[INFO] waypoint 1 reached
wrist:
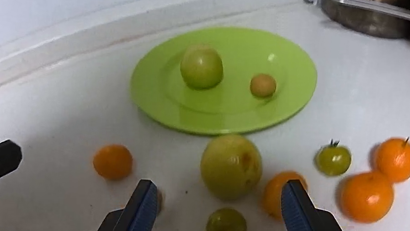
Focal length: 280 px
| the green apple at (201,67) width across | 4.7 cm |
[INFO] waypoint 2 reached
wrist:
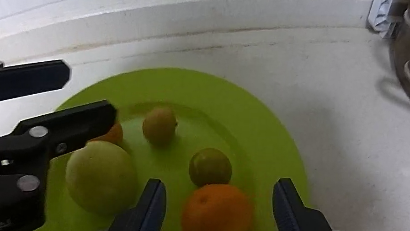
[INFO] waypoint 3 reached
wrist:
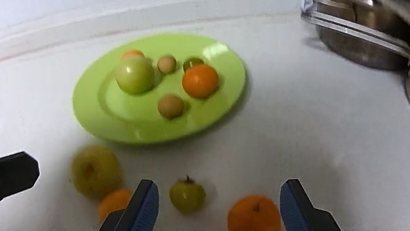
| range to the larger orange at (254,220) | 18.7 cm |
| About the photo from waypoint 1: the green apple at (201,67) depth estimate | 30.4 cm |
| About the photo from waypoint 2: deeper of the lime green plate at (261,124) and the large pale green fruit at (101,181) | the lime green plate |
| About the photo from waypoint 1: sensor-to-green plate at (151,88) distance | 31.5 cm |
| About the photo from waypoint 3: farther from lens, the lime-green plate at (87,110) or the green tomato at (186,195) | the lime-green plate |
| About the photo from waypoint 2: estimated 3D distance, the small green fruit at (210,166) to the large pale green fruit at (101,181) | 7.0 cm |
